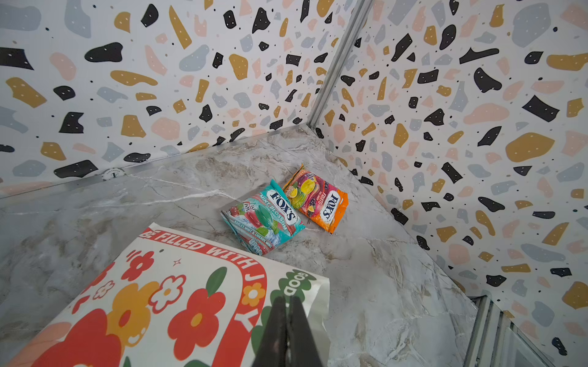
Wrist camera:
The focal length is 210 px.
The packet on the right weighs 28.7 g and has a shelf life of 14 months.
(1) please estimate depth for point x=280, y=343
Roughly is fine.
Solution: Around 7 cm.
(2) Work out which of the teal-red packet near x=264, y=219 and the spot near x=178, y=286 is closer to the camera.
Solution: The spot near x=178, y=286.
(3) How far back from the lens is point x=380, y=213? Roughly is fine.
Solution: Around 62 cm.
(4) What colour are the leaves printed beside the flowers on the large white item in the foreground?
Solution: Green
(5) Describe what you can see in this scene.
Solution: Two small, shiny snack packets lie side by side on a grey marbled surface, in front of walls covered in a terrazzo-like speckled pattern. A large white item printed with colourful flowers and lettering is in the foreground, and part of a dark gripper shows at the bottom edge.
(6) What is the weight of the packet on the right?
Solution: 28.7 g
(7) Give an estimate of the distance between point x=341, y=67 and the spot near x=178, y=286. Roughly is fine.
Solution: Around 71 cm.
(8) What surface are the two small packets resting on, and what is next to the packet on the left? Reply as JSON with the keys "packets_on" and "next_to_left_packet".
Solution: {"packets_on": "grey marbled surface", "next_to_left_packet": "red and orange packet"}
